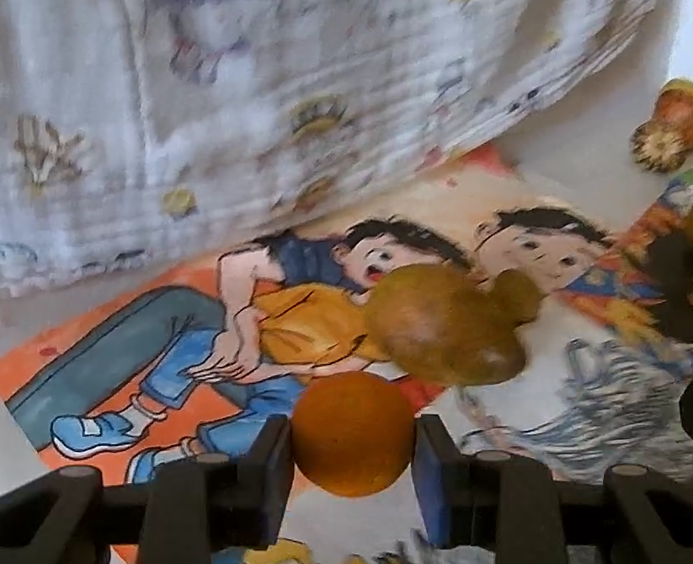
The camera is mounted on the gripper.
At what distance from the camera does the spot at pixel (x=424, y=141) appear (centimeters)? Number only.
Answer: 36.9
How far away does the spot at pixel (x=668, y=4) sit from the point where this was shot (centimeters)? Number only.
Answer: 57.4
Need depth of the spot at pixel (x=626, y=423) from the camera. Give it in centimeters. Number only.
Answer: 25.7
